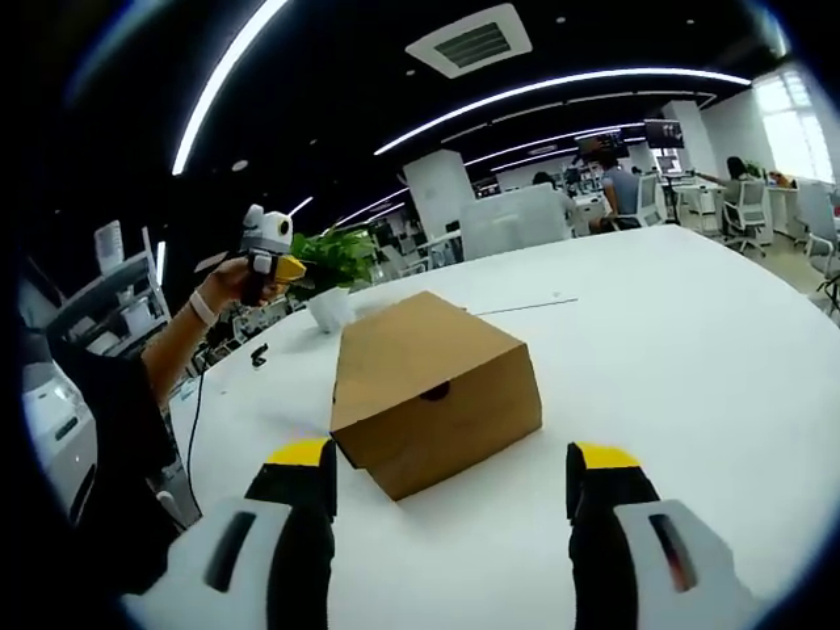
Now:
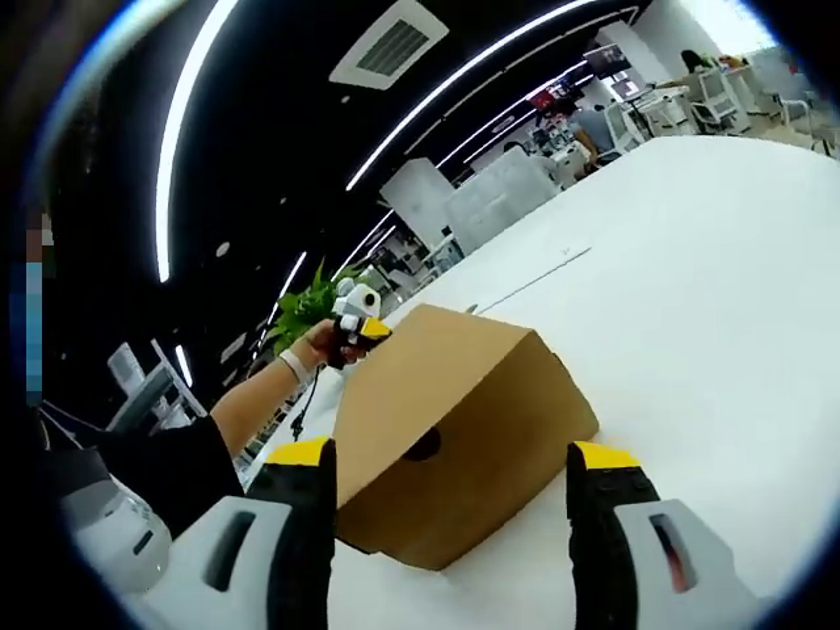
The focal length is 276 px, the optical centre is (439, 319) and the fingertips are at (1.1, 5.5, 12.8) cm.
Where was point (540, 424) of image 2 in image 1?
[505, 408]
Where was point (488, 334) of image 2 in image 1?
[486, 334]
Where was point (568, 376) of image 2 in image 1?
[535, 381]
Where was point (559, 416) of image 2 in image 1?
[520, 407]
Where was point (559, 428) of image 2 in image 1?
[517, 414]
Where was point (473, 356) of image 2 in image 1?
[471, 346]
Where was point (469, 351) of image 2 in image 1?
[467, 341]
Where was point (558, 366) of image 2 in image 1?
[531, 373]
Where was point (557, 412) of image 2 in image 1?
[519, 403]
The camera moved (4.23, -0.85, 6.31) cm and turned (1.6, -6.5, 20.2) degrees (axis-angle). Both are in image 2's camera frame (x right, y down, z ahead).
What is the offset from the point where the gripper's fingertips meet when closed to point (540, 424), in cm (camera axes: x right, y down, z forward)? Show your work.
Same point in image 1: (505, 408)
Lens distortion: too large to triangulate
Depth ~ 13.7 cm
Right of the camera ~ 5.5 cm
Down from the camera ~ 5.8 cm
From the fingertips = (right, down, depth) - fingertips = (5.5, 5.8, 13.7) - (1.1, 5.5, 12.8) = (4.4, 0.3, 0.9) cm
Would the fingertips close on that exact spot? maybe
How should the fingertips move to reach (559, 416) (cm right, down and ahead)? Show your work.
Same point in image 1: (520, 407)
Lens distortion: too large to triangulate
Depth ~ 14.1 cm
Right of the camera ~ 6.9 cm
Down from the camera ~ 5.6 cm
From the fingertips = (right, down, depth) - fingertips = (6.9, 5.6, 14.1) - (1.1, 5.5, 12.8) = (5.8, 0.1, 1.3) cm
Would the fingertips close on that exact spot? no
